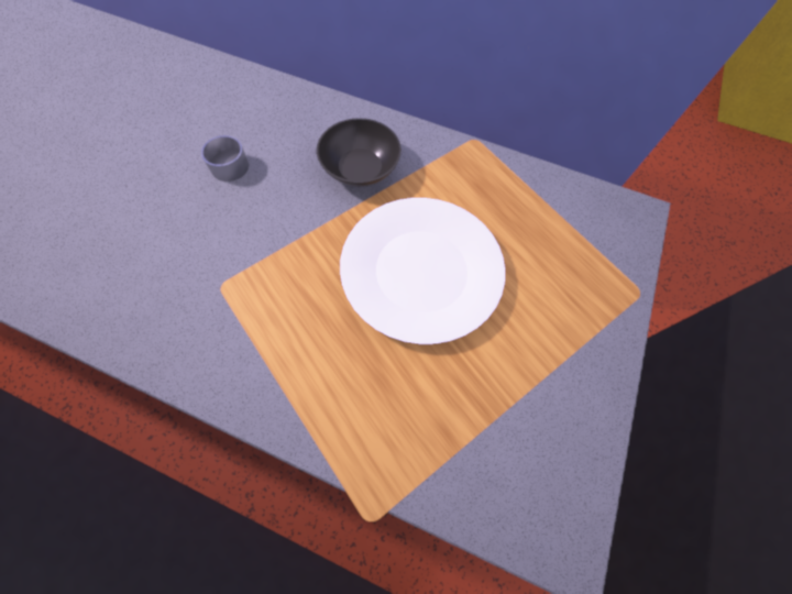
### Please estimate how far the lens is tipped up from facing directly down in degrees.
24

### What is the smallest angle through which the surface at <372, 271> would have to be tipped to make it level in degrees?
18

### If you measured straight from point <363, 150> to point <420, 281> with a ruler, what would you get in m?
0.238

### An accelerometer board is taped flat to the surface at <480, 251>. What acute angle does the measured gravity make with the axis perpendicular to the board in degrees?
19

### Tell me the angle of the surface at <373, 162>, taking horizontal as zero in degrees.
0

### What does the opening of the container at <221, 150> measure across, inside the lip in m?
0.052

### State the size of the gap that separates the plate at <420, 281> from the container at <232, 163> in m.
0.197

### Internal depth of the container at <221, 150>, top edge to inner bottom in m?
0.025

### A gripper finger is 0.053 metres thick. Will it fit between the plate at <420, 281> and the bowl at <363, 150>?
No

